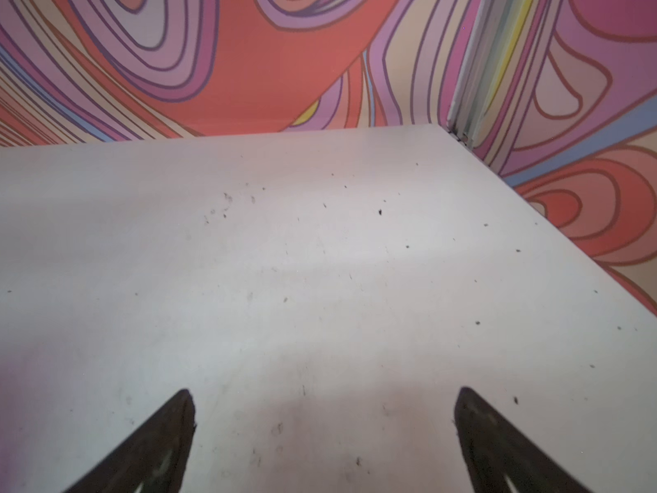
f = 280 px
**How far away does the spot at pixel x=54, y=259 sit from the point where this was shot (millimetres)?**
216 millimeters

**How far away does the spot at pixel x=412, y=31 sit from the point where this was shot (millimetres)?**
381 millimeters

**How far away does the spot at pixel x=636, y=382 sit from the point where this was shot (millimetres)?**
161 millimeters

**How far away does the spot at pixel x=309, y=236 sit from the point where this was shot (millimetres)?**
242 millimeters

